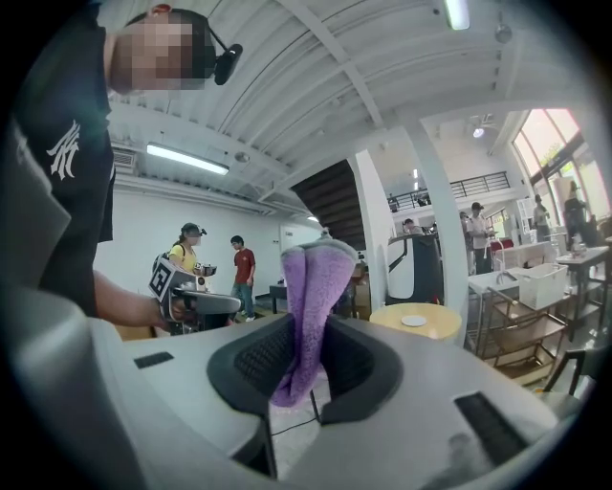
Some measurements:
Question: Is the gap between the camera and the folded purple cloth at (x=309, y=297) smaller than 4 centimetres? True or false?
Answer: false

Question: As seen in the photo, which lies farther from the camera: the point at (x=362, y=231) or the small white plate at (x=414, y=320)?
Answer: the point at (x=362, y=231)

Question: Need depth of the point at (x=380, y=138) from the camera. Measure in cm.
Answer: About 151.6 centimetres.

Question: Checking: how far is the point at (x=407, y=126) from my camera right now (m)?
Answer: 1.197 metres from the camera.

